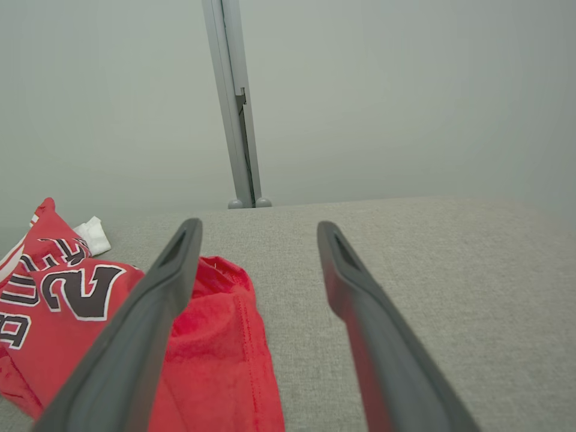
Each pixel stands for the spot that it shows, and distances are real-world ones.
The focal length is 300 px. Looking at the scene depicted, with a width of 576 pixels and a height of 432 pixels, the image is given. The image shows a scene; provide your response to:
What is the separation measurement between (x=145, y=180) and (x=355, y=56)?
1.770 feet

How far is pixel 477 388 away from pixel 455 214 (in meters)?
0.230

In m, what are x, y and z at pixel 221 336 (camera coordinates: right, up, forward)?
(-0.045, -0.081, 0.193)

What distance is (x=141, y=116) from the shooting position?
0.620 metres

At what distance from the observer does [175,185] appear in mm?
698

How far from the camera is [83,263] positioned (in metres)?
0.222

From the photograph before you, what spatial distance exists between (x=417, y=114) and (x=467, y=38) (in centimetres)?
15.0

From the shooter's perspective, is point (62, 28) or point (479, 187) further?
point (479, 187)

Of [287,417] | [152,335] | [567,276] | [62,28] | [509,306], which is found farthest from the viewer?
[62,28]

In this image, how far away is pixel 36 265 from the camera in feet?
0.779

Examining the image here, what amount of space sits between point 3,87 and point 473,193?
3.576 ft

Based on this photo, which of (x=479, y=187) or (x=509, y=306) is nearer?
(x=509, y=306)

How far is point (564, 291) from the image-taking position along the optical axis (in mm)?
247

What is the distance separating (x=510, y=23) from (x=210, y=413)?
0.729 m

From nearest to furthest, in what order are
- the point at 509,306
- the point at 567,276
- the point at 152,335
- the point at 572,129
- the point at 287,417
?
the point at 152,335 → the point at 287,417 → the point at 509,306 → the point at 567,276 → the point at 572,129

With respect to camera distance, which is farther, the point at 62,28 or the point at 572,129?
the point at 572,129

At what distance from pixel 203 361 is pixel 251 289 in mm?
80

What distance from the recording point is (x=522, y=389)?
18.0 centimetres

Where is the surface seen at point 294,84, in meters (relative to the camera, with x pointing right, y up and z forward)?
(0.013, 0.265, 0.587)

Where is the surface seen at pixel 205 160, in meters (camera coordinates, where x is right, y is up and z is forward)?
(-0.192, 0.130, 0.666)

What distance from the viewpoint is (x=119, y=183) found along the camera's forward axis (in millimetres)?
696

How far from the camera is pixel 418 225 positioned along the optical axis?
13.62 inches

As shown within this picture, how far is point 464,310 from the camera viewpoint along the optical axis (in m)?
0.234
